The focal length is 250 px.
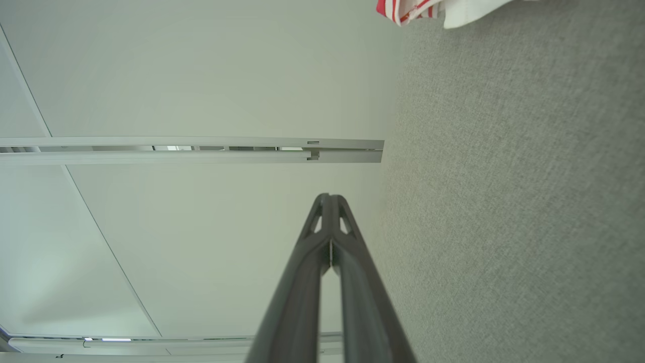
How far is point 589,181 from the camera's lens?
0.113 m

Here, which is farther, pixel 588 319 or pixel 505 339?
pixel 505 339

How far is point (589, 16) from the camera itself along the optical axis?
10.9cm

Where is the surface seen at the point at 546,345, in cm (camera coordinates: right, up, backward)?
(12.7, -9.3, -13.4)

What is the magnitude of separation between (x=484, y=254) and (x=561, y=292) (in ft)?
0.179

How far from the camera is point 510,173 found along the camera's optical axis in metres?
0.158

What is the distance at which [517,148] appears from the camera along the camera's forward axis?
152 mm

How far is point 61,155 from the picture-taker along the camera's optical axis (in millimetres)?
619

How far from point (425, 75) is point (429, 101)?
0.036m

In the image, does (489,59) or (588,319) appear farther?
(489,59)

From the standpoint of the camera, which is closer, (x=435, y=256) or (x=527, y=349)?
(x=527, y=349)

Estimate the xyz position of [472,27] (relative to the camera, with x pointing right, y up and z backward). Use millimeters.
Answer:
(119, 122, -193)

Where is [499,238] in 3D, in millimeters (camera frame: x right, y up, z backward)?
(120, -39, -166)

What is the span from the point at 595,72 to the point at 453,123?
0.360 feet

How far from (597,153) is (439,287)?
176 mm

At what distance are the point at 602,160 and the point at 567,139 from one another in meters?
0.019

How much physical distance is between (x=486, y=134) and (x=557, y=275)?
0.098 meters

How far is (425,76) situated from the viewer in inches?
10.85

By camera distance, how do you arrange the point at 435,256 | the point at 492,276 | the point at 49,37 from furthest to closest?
1. the point at 49,37
2. the point at 435,256
3. the point at 492,276

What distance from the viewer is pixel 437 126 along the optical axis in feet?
0.800

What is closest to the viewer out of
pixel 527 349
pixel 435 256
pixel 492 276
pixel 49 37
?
pixel 527 349

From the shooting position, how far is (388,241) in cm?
38.5

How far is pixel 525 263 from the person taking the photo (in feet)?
0.482
